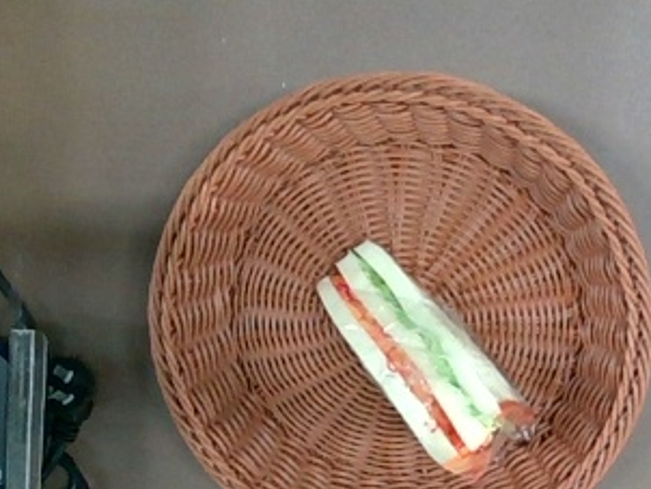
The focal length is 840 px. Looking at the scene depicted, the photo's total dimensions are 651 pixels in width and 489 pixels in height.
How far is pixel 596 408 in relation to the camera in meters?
0.474

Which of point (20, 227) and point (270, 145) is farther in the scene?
point (20, 227)

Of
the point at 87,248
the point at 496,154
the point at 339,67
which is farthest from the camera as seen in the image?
the point at 87,248

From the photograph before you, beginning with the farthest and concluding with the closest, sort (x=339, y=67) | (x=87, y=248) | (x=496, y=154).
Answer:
(x=87, y=248)
(x=339, y=67)
(x=496, y=154)

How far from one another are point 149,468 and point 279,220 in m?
0.202

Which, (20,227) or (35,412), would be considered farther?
(20,227)

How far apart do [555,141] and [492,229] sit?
0.241 ft

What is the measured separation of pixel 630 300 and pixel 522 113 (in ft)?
0.387

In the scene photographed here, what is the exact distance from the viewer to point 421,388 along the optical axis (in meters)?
0.430

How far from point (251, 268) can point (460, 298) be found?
13.1cm

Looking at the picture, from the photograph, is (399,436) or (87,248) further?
(87,248)

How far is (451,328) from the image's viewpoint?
1.479 ft

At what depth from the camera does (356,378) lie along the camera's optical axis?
530 millimetres

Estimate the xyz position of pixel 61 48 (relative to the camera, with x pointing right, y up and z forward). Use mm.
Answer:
(-158, 117, 549)

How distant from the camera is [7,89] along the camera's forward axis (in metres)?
0.560

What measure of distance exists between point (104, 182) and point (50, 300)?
8.9 cm

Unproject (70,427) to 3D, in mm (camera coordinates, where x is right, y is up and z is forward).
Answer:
(-167, -122, 563)

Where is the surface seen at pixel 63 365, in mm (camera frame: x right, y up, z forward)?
(-167, -79, 557)

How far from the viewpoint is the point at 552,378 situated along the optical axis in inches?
19.87

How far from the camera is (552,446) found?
1.617ft

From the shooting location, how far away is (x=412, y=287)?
0.469 m

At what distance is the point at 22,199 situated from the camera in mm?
569

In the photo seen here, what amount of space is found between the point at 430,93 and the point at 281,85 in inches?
4.30
